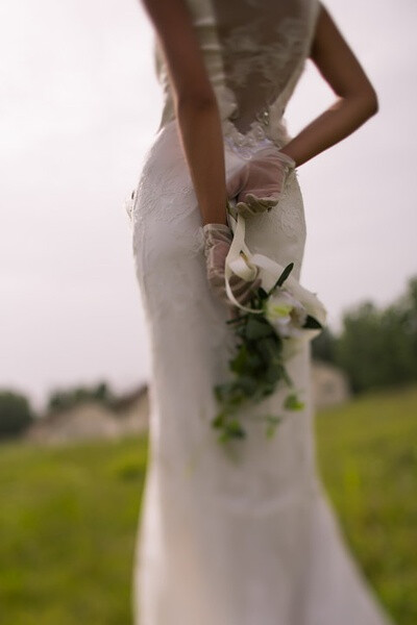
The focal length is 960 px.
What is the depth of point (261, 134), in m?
2.067
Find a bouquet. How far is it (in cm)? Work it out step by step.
Position in the image: (262, 335)
Endpoints: (241, 213), (243, 438)
Span in pixels = √((243 − 241)² + (438 − 213)²) = 225 px
Physical span ≈ 46.4 cm
Distance = focal length × physical span / span in pixels = 960 × 46.4 / 225 = 198.0 cm
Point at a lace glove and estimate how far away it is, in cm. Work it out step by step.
Position in the image: (218, 263)
Endpoints: (207, 224), (241, 303)
Span in pixels = √((241 − 207)² + (303 − 224)²) = 86 px
Physical span ≈ 17.6 cm
Distance = focal length × physical span / span in pixels = 960 × 17.6 / 86 = 196.5 cm
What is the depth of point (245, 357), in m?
2.105
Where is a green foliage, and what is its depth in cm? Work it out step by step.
Position in the image: (253, 369)
Endpoints: (239, 438), (291, 263)
Span in pixels = √((291 − 239)² + (438 − 263)²) = 183 px
Physical span ≈ 40.3 cm
Distance = focal length × physical span / span in pixels = 960 × 40.3 / 183 = 211.4 cm
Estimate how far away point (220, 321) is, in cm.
216.4
